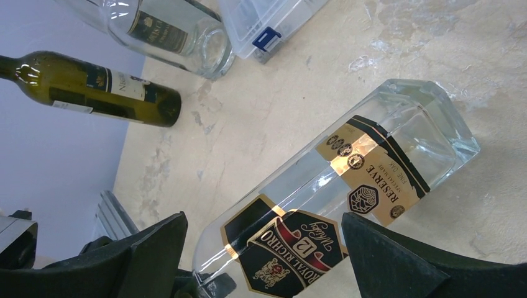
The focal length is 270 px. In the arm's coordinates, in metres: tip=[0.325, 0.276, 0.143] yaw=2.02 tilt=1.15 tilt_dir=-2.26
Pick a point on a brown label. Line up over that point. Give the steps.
Brown label: at (363, 152)
Where the gripper would land: (273, 218)
Error right in the image ≈ 0.047 m
Error up in the image ≈ 0.034 m
Image right, in the arm's axes = (cos(yaw), sin(yaw)) = (cos(2.02), sin(2.02)) = (-0.434, 0.901)
Image up, in the arm's axes = (-sin(yaw), cos(yaw)) = (-0.901, -0.434)
Move = error right × image right + error up × image up = 0.047 × (-0.434, 0.901) + 0.034 × (-0.901, -0.434) = (-0.051, 0.028) m
New position = tip + move = (0.325, 0.276) + (-0.051, 0.028) = (0.274, 0.304) m
Distance to move = √((-0.051)² + 0.028²) = 0.058 m
Lined up before moving (within 0.02 m)? 0.058 ≥ 0.02, so no
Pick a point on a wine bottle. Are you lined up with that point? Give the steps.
Wine bottle: at (68, 84)
Where the gripper would land: (273, 218)
Error right in the image ≈ -0.317 m
Error up in the image ≈ 0.179 m
Image right, in the arm's axes = (cos(yaw), sin(yaw)) = (cos(2.02), sin(2.02)) = (-0.434, 0.901)
Image up, in the arm's axes = (-sin(yaw), cos(yaw)) = (-0.901, -0.434)
Move = error right × image right + error up × image up = -0.317 × (-0.434, 0.901) + 0.179 × (-0.901, -0.434) = (-0.024, -0.363) m
New position = tip + move = (0.325, 0.276) + (-0.024, -0.363) = (0.301, -0.087) m
Distance to move = √((-0.024)² + (-0.363)²) = 0.364 m
Lined up (within 0.02 m)? 0.364 ≥ 0.02, so no
